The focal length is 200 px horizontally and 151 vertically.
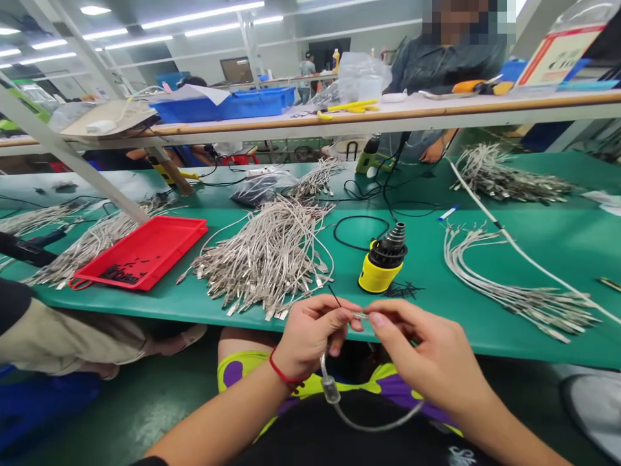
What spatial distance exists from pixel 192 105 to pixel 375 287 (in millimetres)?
742

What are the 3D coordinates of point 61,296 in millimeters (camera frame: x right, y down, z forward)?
(-819, 278, 603)

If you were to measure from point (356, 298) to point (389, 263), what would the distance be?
7.13 inches

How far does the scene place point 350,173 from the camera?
45.71 inches

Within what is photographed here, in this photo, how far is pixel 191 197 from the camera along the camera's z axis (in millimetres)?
1029

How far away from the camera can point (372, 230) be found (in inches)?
28.94

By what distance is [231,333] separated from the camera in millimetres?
586

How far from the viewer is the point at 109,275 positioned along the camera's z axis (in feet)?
2.037

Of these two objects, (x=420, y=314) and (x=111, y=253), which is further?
(x=111, y=253)

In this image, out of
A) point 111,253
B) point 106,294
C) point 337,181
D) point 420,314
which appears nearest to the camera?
point 420,314

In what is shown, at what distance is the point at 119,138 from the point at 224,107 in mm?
284

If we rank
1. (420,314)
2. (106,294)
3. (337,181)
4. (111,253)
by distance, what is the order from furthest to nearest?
(337,181) > (111,253) > (106,294) > (420,314)

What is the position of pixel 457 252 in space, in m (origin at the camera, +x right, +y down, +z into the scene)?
(0.440, 0.077, 0.652)

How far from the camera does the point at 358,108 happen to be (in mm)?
463

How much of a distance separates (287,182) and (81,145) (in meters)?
0.705

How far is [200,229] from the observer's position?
74.2cm

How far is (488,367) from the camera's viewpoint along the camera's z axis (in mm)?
798

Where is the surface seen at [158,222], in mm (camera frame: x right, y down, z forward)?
(-613, -57, 770)

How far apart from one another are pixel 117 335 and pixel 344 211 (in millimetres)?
1118

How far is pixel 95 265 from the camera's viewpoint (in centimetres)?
62.4

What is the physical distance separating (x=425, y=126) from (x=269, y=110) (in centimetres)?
36.5
